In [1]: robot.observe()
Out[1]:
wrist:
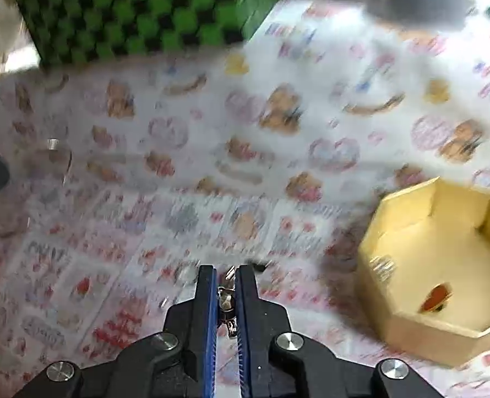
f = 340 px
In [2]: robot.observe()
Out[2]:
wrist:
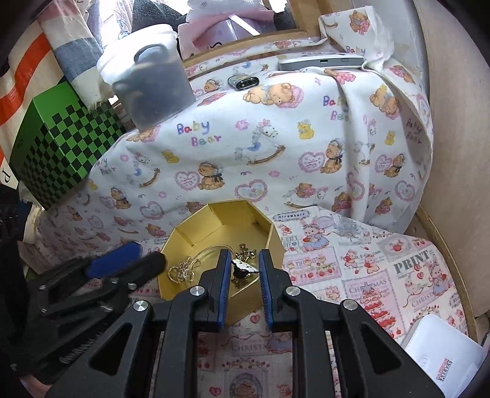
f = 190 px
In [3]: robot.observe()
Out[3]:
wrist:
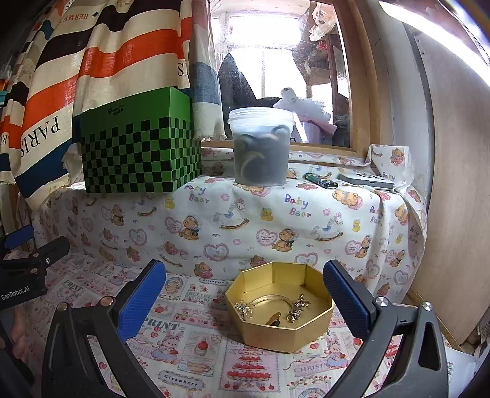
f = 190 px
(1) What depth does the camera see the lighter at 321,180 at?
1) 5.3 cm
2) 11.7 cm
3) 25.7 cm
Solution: 3
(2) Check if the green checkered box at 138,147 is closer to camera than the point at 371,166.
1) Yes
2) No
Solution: 1
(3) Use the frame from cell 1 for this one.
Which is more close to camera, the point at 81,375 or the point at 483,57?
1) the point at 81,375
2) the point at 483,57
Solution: 1
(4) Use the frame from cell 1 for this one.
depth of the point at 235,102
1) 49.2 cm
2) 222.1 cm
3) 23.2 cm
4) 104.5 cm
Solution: 3
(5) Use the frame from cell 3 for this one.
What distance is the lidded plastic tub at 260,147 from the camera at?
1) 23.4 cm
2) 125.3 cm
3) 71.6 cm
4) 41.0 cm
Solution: 1
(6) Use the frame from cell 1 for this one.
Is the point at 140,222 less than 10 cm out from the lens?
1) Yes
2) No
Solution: 2
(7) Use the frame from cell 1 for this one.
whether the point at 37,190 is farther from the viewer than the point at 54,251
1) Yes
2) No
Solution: 1
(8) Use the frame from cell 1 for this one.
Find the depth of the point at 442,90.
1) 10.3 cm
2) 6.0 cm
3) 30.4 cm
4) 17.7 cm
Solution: 4
